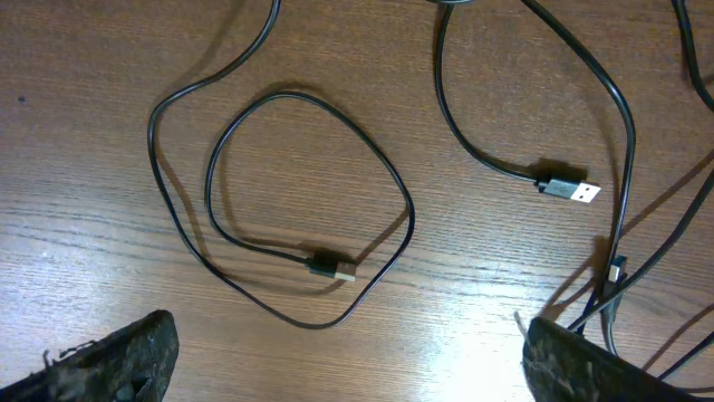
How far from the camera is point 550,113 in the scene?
0.205m

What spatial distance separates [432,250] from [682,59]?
0.171m

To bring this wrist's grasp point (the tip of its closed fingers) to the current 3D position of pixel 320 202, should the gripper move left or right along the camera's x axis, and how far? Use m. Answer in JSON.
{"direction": "left", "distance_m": 0.020}

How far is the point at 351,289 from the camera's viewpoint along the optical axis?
0.805 ft

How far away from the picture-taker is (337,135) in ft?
0.700

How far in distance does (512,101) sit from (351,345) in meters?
0.193

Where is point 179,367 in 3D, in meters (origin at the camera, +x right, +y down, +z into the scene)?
(-0.133, 0.127, 0.273)

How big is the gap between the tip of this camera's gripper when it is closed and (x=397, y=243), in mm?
142

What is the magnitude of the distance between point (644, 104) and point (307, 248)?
215mm

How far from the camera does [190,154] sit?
220mm

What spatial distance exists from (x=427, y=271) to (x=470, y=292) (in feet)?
0.107

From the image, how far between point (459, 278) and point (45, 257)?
282mm

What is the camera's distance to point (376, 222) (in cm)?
22.9

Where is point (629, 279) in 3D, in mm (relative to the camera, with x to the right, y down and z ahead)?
(172, 50, 223)

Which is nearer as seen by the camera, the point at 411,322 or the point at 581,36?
the point at 581,36

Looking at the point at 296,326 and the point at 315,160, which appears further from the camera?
the point at 296,326

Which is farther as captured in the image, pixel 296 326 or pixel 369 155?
pixel 296 326

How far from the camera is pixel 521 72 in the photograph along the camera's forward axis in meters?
0.199

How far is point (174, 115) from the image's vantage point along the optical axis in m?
0.213

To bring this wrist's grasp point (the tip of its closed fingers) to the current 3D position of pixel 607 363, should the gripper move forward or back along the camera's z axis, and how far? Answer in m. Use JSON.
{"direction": "back", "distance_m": 0.027}

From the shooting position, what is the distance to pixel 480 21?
192mm

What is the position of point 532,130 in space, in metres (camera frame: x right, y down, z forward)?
(0.103, -0.040, 0.208)

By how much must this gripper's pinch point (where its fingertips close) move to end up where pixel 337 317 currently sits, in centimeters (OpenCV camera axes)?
(-1.1, 4.7, 15.8)

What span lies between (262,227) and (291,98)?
0.083 metres

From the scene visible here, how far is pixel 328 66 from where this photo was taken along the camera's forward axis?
20.2 centimetres
